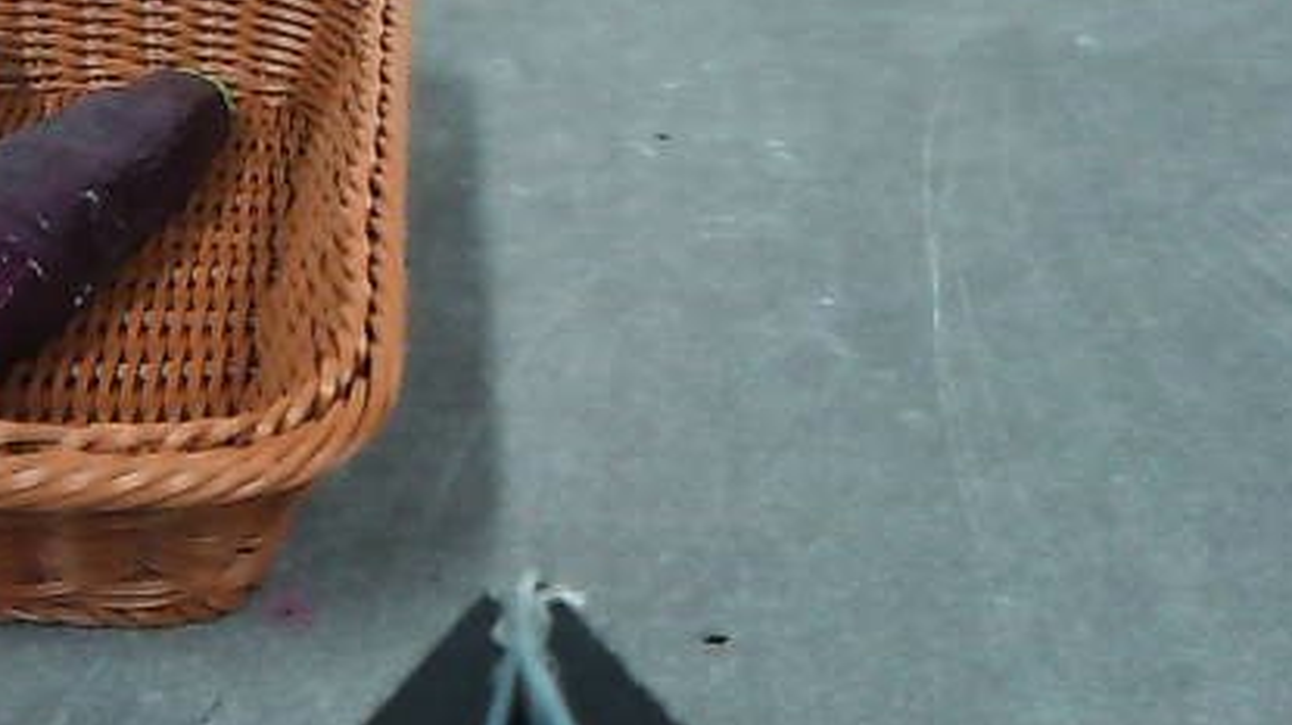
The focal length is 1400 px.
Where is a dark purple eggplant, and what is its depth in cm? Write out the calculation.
Position in the image: (7, 234)
Edges: (6, 138), (129, 257)
Size in pixels = sqrt((129 - 6)^2 + (257 - 138)^2) = 171 px
Real size ≈ 4.1 cm
Depth = focal length * real size / size in pixels = 1400 * 4.1 / 171 = 33.6 cm
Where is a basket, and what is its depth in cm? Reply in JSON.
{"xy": [132, 480], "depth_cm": 23.0}
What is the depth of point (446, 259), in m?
0.409
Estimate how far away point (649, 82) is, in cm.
52.7
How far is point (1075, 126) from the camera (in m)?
0.522
